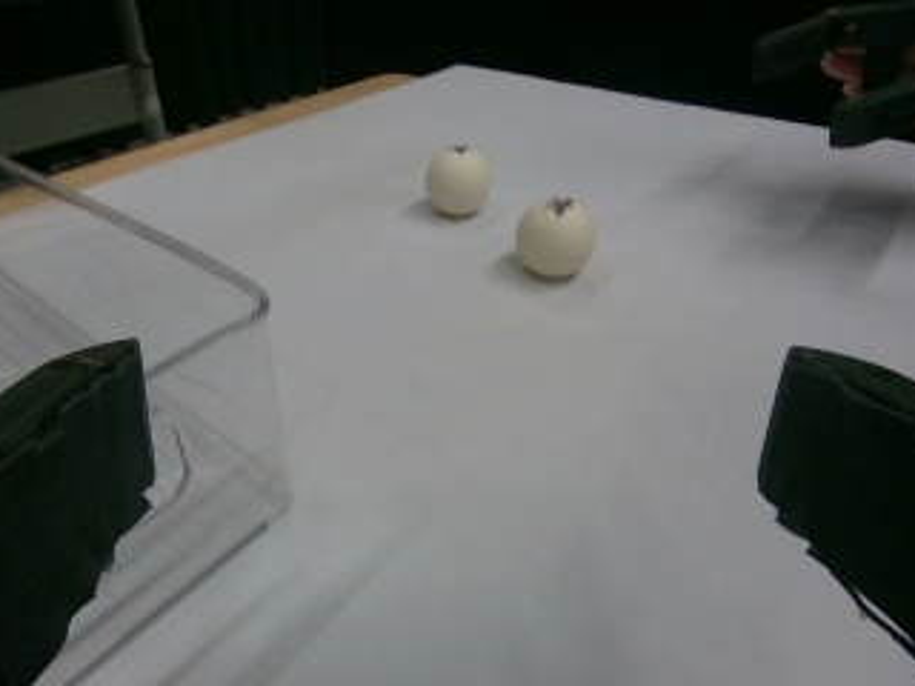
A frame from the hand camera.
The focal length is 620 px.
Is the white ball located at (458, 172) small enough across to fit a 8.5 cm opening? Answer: yes
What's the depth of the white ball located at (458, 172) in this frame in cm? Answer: 36.0 cm or so.
